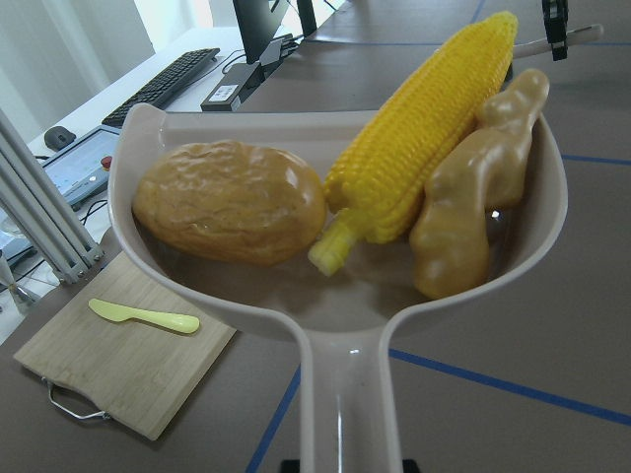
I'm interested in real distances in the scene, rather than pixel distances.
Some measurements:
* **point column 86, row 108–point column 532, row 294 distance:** 1.347 m
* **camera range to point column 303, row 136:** 0.244 m
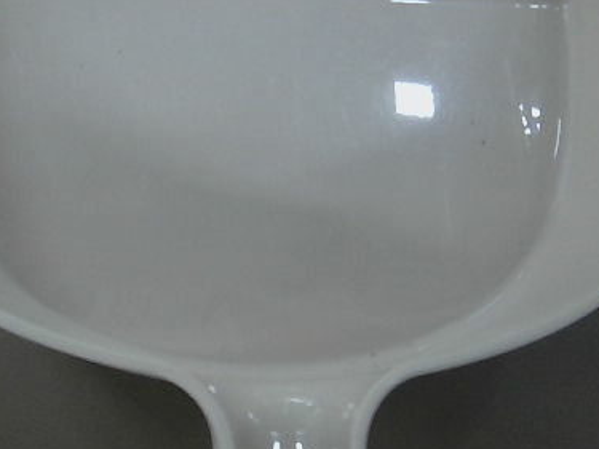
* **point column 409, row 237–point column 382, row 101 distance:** 0.048 m
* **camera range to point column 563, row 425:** 0.240 m
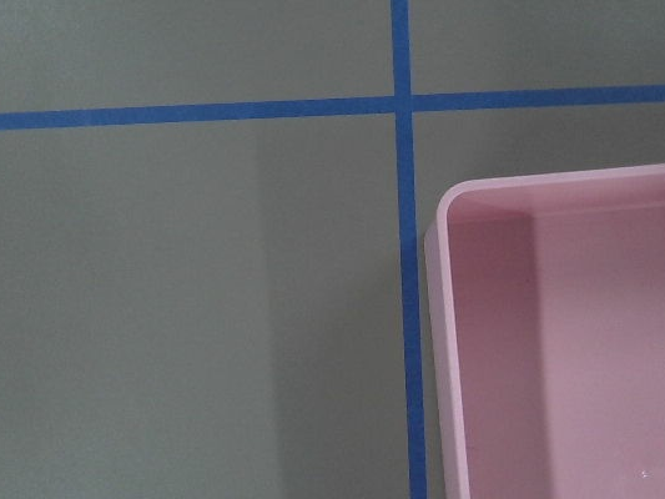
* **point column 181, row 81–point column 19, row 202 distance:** 0.122 m
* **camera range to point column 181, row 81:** 0.348 m
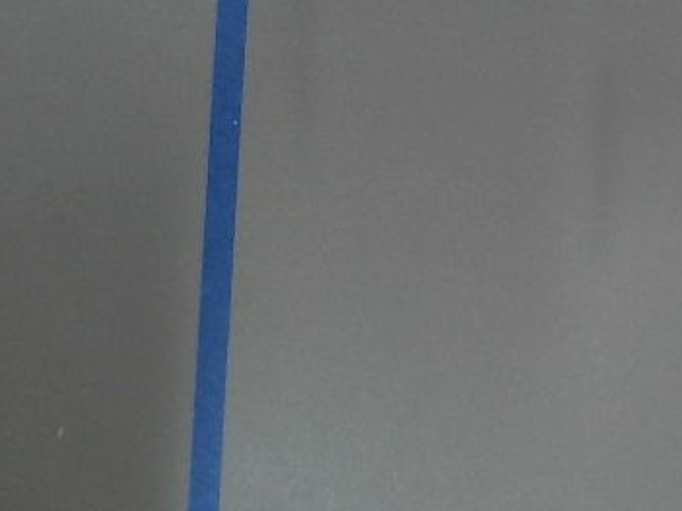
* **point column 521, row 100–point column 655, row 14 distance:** 0.054 m
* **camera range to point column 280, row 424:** 0.308 m
